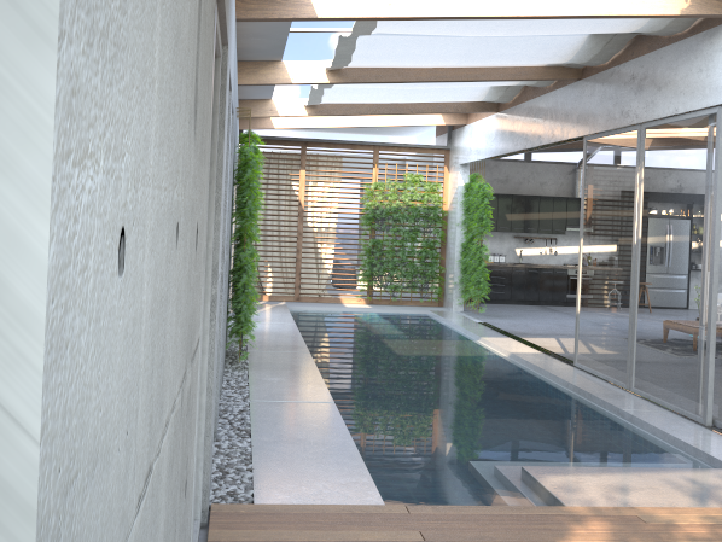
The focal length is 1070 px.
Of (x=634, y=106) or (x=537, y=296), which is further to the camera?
(x=537, y=296)

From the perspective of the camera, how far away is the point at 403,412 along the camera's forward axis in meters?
9.54

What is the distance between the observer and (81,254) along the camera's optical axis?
0.74 metres

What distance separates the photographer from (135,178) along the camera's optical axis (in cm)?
108

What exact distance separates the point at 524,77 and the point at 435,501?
735 cm

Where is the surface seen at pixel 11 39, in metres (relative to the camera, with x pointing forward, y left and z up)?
(0.60, 0.20, 0.13)

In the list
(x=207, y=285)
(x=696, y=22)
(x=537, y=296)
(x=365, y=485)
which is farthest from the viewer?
(x=537, y=296)

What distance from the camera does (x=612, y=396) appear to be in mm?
10533

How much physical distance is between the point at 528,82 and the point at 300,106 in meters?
4.12

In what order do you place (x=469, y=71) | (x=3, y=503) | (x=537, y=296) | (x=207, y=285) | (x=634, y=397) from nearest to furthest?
(x=3, y=503) < (x=207, y=285) < (x=634, y=397) < (x=469, y=71) < (x=537, y=296)

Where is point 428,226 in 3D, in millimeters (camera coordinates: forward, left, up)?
(20535, -1291, 861)

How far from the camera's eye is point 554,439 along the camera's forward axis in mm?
8570

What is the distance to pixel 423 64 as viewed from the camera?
1186cm

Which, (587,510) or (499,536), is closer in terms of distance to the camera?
(499,536)

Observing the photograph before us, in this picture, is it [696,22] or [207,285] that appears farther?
[696,22]

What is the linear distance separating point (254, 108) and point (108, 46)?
52.4 ft

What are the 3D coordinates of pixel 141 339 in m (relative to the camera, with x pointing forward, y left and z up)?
(1.24, 0.25, -0.08)

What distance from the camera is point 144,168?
1.17 m

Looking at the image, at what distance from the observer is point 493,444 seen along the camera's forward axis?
829cm

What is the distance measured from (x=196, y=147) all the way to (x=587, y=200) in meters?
10.5

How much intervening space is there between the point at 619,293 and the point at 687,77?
2591 millimetres

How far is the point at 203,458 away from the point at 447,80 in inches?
313

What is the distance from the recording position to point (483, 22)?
9.29 metres
